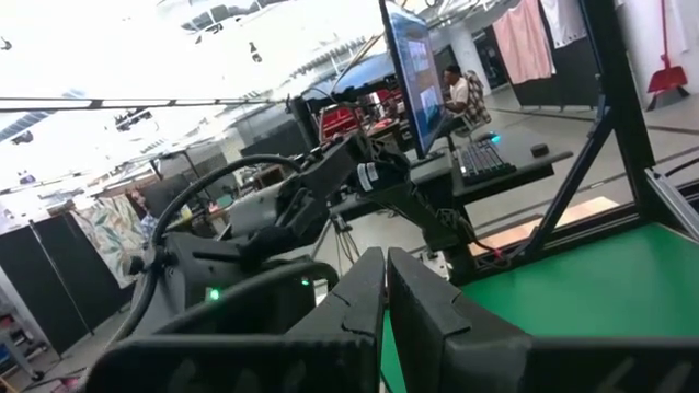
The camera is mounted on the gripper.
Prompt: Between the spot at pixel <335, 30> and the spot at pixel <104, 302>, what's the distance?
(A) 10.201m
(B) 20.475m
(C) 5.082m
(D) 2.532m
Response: (C) 5.082m

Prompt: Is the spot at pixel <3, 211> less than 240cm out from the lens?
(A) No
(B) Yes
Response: (A) No

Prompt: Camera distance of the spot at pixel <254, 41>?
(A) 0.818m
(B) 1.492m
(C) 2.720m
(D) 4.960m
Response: (D) 4.960m

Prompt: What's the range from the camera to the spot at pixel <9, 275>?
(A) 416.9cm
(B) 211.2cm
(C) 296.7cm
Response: (A) 416.9cm

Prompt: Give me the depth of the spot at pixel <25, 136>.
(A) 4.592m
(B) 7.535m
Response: (A) 4.592m

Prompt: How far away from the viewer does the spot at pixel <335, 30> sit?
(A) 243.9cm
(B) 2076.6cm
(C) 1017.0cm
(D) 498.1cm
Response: (D) 498.1cm

